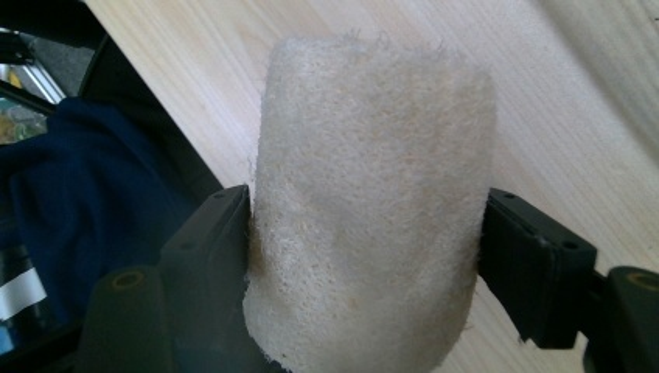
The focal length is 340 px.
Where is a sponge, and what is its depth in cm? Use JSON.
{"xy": [373, 156], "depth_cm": 6.9}
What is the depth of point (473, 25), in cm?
14.0
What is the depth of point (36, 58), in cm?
121.3
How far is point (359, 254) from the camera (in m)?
0.074
